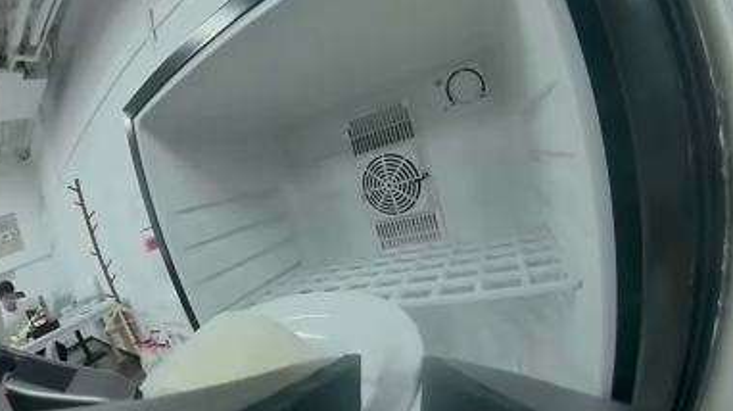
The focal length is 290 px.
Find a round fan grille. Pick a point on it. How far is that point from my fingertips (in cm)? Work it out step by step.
Where the fingertips would meet: at (377, 350), depth ≈ 10.7 cm
Round fan grille: at (392, 185), depth ≈ 37.0 cm
Forward = object depth - fingertip depth = 37.0 - 10.7 = 26.3 cm
Right of the fingertips ≈ 0.3 cm
Down from the fingertips ≈ -9.1 cm
Straight-line distance = √(forward² + right² + down²) = √(26.3² + 0.3² + (-9.1)²) = 27.8 cm
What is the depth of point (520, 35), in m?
0.17
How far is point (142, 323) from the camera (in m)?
1.65
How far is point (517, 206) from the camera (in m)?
0.34
